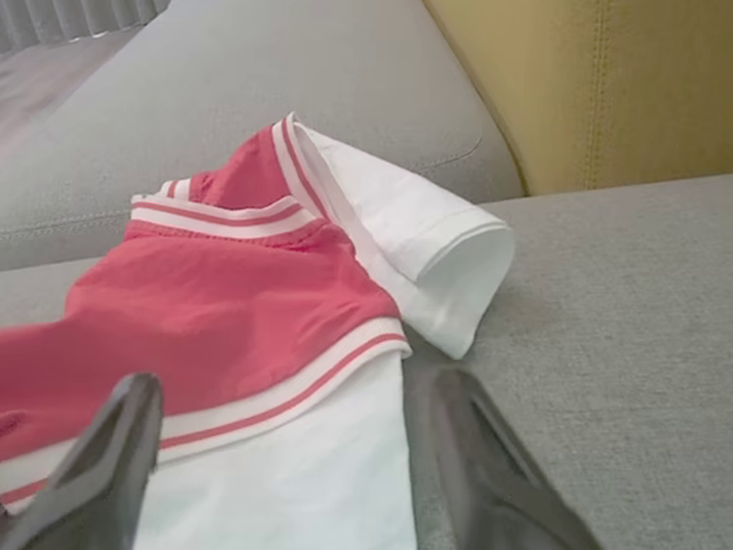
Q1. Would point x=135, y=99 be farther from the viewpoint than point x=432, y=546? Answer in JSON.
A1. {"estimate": true}

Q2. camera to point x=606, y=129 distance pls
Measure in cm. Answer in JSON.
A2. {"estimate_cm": 52.9}

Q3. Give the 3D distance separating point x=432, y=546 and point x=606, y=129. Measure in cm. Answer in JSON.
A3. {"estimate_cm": 41.0}

